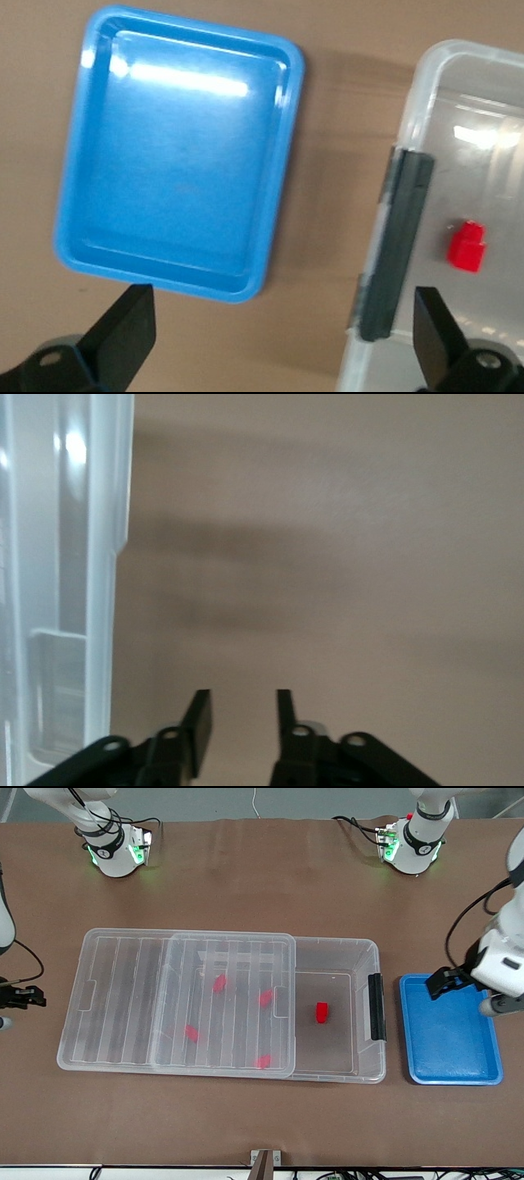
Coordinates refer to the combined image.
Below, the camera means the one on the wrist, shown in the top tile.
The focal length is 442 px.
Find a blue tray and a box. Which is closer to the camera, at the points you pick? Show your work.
Blue tray: at (178, 152), depth ≈ 55.7 cm
Box: at (423, 95), depth ≈ 38.3 cm
Compare the depths: 38.3 < 55.7
Closer: box
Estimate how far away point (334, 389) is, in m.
0.582
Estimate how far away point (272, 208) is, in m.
0.530
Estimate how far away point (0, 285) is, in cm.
57.6
